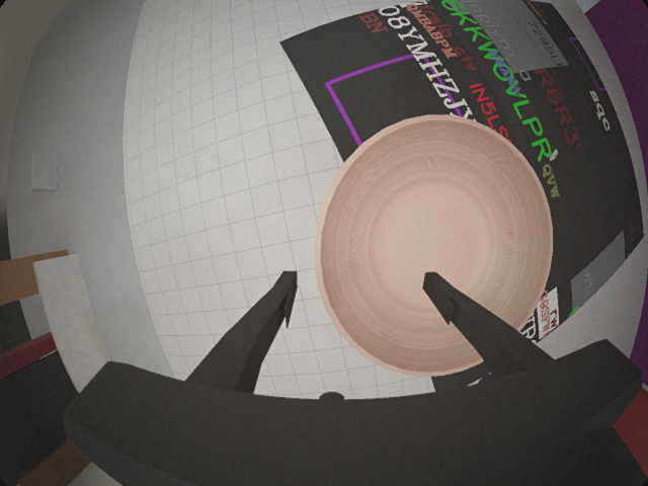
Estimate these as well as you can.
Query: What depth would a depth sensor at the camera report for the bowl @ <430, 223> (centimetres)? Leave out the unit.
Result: 13.6
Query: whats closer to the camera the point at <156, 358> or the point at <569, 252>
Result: point at <569, 252>
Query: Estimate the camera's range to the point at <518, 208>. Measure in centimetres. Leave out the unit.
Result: 11.5
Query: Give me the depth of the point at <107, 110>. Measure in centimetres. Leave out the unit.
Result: 101.9
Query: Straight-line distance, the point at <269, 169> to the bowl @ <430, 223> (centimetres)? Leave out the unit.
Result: 10.2
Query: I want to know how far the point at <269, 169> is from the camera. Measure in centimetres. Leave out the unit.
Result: 14.6
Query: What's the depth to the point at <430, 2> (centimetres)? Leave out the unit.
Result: 11.8
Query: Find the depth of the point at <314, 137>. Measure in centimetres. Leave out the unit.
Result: 14.1
